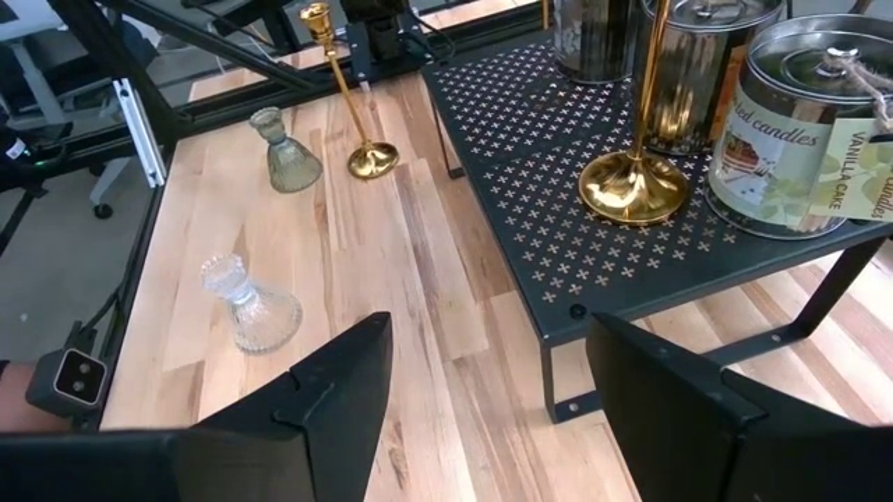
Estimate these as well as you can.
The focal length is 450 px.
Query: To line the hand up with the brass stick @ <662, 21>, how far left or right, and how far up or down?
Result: Right 9 cm; up 8 cm.
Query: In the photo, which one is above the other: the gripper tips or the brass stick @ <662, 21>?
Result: The brass stick @ <662, 21>.
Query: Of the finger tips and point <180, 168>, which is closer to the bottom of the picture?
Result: The finger tips.
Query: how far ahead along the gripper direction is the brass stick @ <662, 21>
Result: 15 cm.
